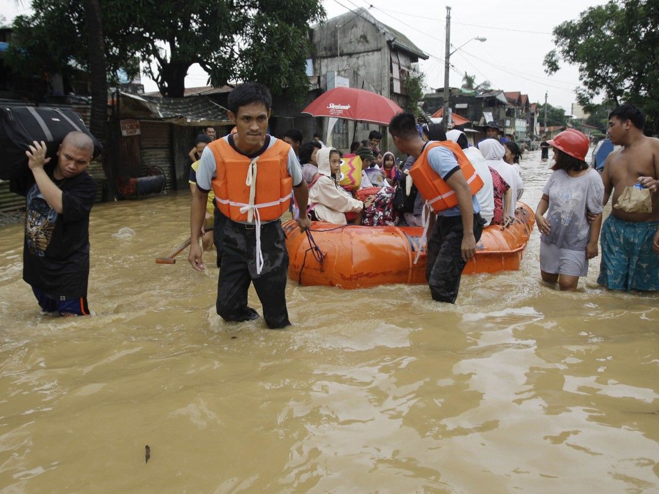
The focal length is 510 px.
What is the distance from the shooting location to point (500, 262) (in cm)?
529

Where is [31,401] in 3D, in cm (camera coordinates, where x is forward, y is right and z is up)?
(251, -148, -77)

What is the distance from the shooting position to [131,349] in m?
3.21

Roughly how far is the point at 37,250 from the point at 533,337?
3308mm

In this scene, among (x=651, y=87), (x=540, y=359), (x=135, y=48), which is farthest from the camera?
(x=651, y=87)

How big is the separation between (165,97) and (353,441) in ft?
47.1

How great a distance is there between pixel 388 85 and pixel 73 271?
2206 cm

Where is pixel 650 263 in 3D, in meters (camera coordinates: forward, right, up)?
(4.36, 2.71, -0.14)

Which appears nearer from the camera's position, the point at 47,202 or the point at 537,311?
the point at 47,202

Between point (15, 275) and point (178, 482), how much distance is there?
14.9 ft

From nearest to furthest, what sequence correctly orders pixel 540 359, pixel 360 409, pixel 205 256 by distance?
pixel 360 409 < pixel 540 359 < pixel 205 256

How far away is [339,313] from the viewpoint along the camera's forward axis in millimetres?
4069

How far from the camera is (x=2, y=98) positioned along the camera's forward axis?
1229 centimetres

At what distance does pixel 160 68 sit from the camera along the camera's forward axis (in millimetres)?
15149

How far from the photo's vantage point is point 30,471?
6.42ft

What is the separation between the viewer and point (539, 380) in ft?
9.03

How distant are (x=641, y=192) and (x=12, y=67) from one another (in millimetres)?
13884

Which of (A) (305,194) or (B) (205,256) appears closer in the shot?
(A) (305,194)

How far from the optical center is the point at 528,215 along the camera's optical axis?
6735 millimetres

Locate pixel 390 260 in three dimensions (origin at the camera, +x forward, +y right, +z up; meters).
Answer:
(4.90, 0.58, -0.13)

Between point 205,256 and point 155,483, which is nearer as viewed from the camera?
point 155,483

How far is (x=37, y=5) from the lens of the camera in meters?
12.4

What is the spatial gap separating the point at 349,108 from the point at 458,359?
9955 millimetres
